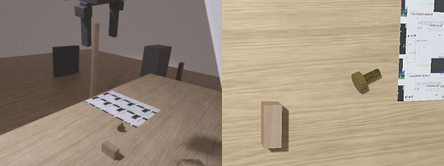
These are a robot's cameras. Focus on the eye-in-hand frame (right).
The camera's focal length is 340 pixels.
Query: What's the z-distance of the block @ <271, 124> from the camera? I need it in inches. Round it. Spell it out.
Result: fifteen inches
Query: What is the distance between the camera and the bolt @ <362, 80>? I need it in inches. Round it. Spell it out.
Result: seventeen inches
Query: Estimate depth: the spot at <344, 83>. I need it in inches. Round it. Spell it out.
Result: seventeen inches
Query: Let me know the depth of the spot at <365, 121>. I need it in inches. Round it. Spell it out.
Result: eighteen inches
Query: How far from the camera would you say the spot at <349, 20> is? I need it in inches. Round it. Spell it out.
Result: seventeen inches
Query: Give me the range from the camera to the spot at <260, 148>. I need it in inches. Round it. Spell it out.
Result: sixteen inches
